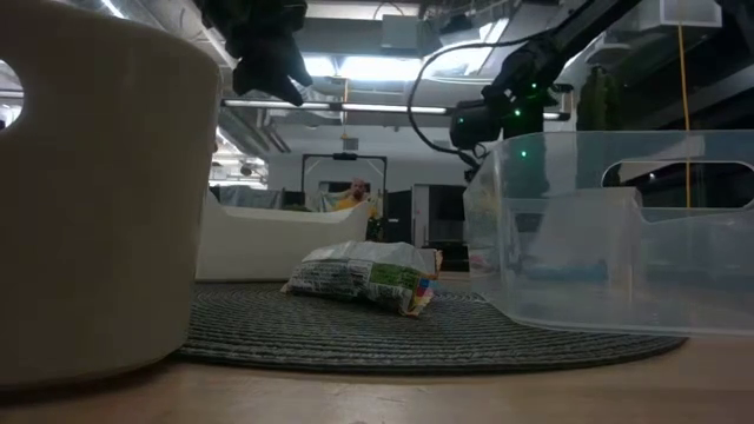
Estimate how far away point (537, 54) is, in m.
0.534
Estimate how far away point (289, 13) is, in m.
0.411
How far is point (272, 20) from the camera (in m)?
0.400
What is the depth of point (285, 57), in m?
0.417
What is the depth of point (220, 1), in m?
0.419
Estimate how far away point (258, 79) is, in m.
0.464
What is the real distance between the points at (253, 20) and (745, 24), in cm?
55.3
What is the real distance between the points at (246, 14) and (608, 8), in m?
0.450
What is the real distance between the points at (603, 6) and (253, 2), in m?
0.439
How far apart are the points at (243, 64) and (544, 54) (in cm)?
40.0
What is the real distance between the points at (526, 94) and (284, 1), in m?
0.359
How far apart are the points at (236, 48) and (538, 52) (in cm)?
40.0
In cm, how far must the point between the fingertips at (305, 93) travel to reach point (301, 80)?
2.7
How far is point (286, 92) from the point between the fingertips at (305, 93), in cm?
3.1
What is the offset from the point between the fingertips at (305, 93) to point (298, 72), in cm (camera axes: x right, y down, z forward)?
-0.3, -1.5, -2.7
